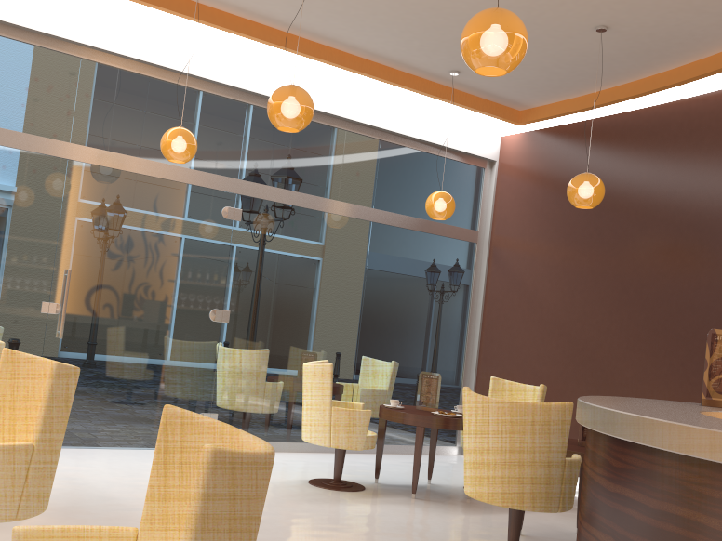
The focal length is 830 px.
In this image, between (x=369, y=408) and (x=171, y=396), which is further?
(x=369, y=408)

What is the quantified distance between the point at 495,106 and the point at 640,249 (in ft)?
7.71

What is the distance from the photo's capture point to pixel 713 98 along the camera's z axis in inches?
299

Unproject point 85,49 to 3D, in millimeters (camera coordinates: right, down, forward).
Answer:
(-2410, -1931, 7155)

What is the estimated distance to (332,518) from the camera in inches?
221

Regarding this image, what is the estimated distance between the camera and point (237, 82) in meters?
7.92

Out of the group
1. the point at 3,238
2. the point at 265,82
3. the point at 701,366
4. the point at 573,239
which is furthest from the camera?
the point at 573,239

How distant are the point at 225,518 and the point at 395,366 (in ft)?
24.6

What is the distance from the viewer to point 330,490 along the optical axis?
6.61 metres

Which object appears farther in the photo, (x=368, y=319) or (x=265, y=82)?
(x=368, y=319)

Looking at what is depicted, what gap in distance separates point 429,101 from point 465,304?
2383mm

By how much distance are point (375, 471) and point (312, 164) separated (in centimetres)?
320

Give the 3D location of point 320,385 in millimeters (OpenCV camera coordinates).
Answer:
(-325, 922, 6596)

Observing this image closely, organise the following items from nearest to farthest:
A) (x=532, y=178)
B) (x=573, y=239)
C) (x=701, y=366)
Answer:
1. (x=701, y=366)
2. (x=573, y=239)
3. (x=532, y=178)

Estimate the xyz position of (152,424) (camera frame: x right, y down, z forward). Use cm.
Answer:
(-193, 142, 751)

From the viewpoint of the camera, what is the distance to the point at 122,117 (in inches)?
290

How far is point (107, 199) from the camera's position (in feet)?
23.9

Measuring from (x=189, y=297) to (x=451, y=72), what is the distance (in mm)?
3431

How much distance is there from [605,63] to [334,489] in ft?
14.9

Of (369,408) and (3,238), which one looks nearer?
(3,238)

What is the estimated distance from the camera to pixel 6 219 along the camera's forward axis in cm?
678

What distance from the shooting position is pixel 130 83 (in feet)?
24.3

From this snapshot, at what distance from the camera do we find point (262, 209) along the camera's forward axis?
818cm
